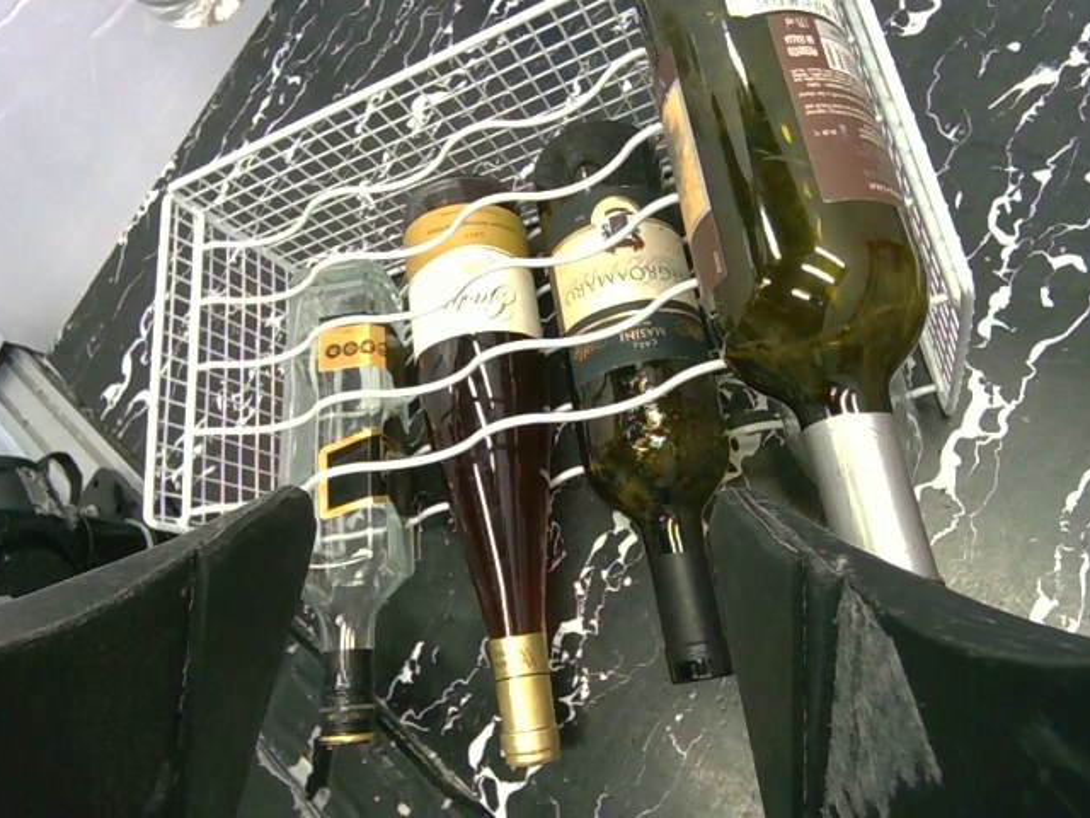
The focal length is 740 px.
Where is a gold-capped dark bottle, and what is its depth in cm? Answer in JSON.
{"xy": [813, 285], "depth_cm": 23.4}
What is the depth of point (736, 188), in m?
0.249
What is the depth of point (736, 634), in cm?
13.2
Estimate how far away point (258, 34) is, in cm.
69.7
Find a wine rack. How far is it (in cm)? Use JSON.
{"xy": [292, 205], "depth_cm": 44.8}
